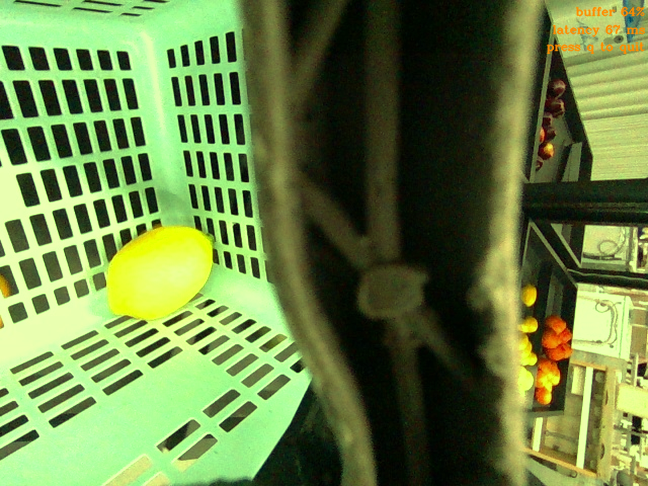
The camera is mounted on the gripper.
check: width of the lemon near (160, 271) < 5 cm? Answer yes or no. no
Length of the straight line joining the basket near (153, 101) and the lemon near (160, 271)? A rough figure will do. 12 cm
